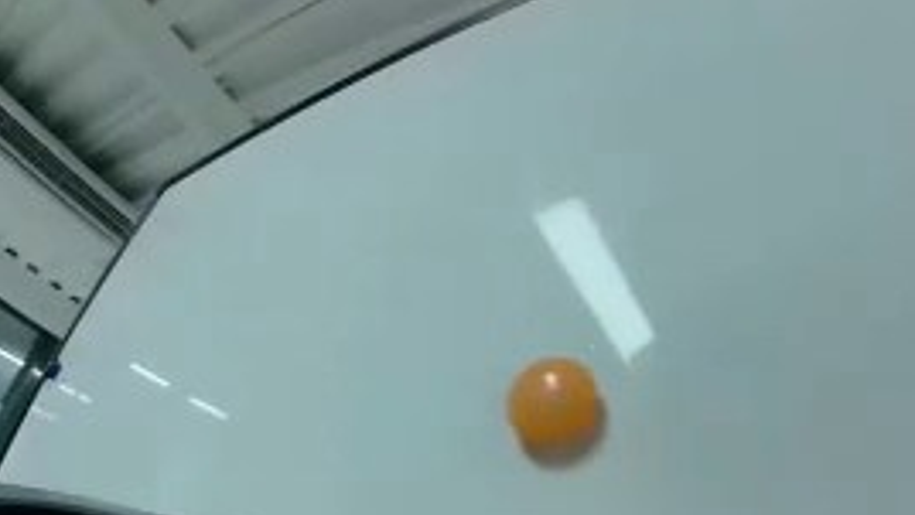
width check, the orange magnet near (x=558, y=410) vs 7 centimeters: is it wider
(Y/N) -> N
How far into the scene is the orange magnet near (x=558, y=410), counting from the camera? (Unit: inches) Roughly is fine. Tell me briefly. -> The orange magnet near (x=558, y=410) is at a depth of 6 inches.
